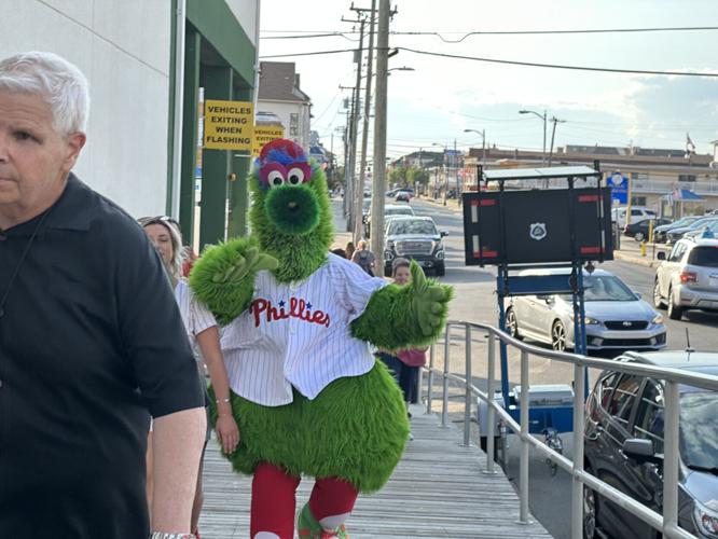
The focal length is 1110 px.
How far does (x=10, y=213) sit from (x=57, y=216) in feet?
0.32

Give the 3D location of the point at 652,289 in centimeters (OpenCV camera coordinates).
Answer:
(856, 58, 3231)

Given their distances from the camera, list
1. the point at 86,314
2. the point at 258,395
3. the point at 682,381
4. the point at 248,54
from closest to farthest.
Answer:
the point at 86,314, the point at 682,381, the point at 258,395, the point at 248,54

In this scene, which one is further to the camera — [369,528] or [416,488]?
[416,488]

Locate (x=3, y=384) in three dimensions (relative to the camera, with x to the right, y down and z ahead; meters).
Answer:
(-0.74, 0.24, 2.30)

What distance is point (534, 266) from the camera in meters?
11.5

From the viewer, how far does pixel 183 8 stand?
11.0m

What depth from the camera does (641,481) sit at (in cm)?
628

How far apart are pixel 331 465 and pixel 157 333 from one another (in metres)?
2.23

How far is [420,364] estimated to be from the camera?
10.6 meters

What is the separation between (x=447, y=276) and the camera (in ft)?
122

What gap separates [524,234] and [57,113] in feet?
30.6

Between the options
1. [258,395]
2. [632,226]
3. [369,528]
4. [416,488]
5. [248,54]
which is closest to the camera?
[258,395]

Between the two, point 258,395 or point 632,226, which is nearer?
point 258,395

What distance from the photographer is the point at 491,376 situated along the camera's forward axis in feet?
26.5

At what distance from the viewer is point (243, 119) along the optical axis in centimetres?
1425

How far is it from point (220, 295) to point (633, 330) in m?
14.9

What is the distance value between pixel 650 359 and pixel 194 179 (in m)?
7.72

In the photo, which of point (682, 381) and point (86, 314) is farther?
point (682, 381)

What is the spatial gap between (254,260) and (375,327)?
1.93ft

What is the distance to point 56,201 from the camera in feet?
7.88

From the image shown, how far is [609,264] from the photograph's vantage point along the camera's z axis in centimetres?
4281

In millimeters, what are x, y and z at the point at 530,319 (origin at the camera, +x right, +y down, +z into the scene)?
(3225, 940, 20812)
